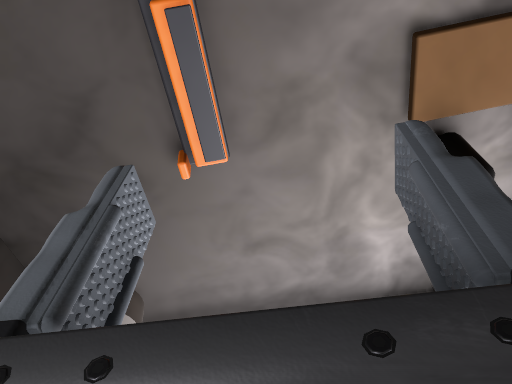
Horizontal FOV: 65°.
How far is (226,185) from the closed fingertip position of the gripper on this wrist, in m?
0.148

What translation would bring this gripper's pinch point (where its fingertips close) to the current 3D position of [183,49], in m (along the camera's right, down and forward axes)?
(-0.043, -0.072, 0.067)

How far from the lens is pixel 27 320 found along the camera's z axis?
0.091 meters

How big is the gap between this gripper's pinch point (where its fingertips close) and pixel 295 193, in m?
0.159

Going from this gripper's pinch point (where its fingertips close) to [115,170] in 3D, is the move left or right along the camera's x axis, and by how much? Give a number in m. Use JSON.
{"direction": "left", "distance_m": 0.055}

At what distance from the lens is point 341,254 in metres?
0.356

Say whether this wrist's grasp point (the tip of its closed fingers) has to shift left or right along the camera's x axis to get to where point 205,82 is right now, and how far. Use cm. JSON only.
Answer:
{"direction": "left", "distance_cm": 3.3}

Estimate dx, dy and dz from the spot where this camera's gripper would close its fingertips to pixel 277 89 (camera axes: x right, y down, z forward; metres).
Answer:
(0.010, -0.059, 0.104)

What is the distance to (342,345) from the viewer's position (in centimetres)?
5.9

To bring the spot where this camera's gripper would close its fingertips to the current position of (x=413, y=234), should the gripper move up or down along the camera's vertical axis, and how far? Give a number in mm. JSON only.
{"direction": "down", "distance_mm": 19}

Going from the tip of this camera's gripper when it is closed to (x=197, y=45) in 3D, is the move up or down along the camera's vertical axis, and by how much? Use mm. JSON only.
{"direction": "up", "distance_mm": 74}

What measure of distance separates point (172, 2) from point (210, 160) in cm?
9.7

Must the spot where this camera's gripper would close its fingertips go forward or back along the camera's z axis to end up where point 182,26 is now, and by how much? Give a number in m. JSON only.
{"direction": "forward", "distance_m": 0.060}

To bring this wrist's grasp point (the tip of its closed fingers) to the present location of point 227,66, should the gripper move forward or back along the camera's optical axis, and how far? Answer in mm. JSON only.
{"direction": "forward", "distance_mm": 92}

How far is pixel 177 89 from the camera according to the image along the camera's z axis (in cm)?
23.6

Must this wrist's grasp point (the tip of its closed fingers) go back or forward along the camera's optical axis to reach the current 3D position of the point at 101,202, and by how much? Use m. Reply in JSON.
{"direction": "back", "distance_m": 0.023}

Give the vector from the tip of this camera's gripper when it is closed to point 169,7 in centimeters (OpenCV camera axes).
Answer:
(-4.8, -8.9, 5.5)

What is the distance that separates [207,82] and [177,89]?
18 mm

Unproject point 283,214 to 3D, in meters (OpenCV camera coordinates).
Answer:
(0.022, 0.018, 0.322)
